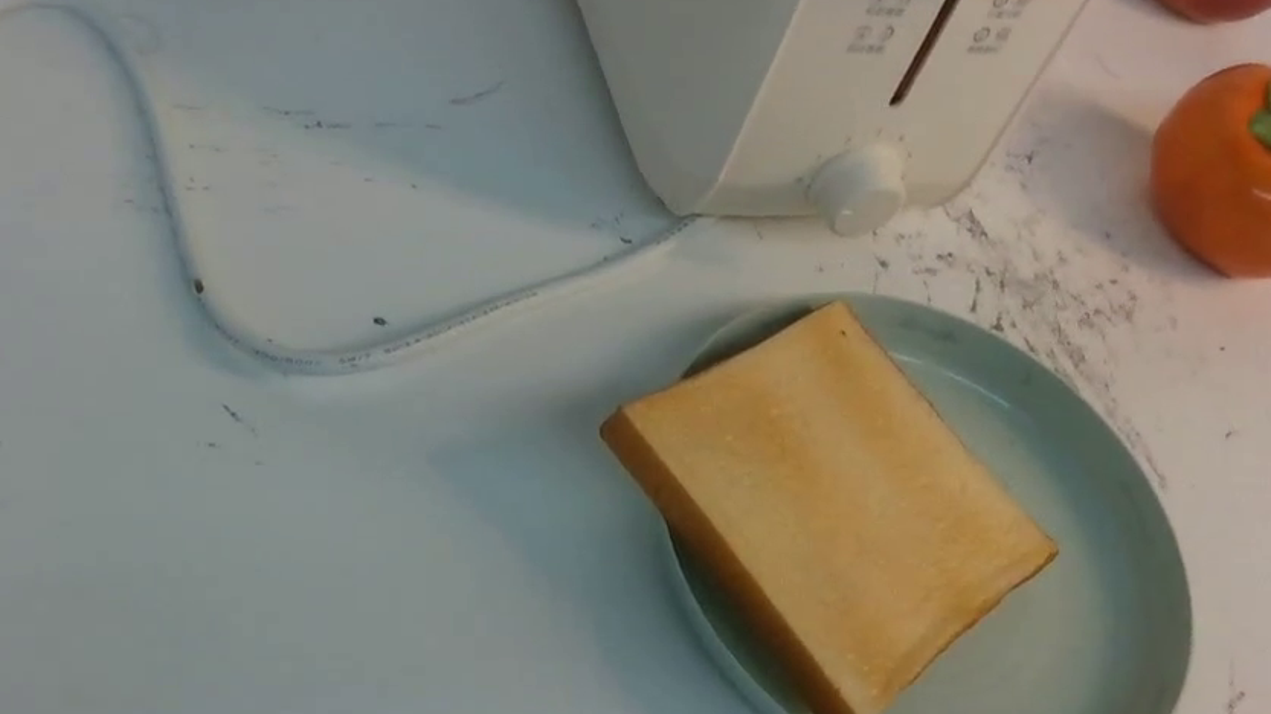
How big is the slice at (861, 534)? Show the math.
Real size ≈ 11.0 cm
Endpoints: (726, 360), (947, 646)
Size in pixels = √((947 - 726)² + (646 - 360)²) = 361 px
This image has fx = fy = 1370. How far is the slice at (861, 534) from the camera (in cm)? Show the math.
Distance = focal length × real size / size in pixels = 1370 × 11.0 / 361 = 41.7 cm
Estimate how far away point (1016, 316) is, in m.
0.538
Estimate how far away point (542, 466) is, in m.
0.444
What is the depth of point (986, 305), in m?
0.536
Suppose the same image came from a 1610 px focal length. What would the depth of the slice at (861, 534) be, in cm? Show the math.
Distance = focal length × real size / size in pixels = 1610 × 11.0 / 361 = 49.1 cm
